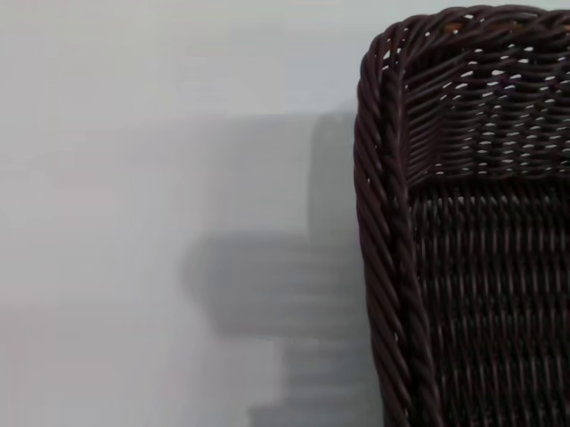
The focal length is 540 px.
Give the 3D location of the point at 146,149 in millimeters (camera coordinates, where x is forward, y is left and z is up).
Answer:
(342, 83, 42)

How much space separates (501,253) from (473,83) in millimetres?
100

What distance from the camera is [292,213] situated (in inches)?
12.97

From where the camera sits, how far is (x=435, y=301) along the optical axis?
0.982 feet

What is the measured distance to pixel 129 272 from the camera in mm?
312

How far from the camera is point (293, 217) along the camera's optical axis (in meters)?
0.328

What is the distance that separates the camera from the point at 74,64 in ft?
1.199

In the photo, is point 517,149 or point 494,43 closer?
point 494,43

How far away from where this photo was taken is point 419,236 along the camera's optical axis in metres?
0.314

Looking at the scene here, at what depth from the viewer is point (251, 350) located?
0.975 ft

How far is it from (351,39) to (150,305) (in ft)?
0.744

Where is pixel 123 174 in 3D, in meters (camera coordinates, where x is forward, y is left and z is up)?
(0.335, 0.096, 0.025)

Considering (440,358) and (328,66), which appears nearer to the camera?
(440,358)

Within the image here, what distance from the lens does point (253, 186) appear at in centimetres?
33.5

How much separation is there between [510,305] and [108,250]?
0.228 meters

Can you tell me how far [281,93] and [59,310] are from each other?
0.628 feet

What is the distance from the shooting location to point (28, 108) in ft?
1.149

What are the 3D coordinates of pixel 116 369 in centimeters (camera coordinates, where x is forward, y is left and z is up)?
(29.0, 8.6, -8.2)

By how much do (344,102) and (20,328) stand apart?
0.237 m

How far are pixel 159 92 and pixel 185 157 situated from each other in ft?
0.170

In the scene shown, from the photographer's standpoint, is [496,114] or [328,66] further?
[328,66]
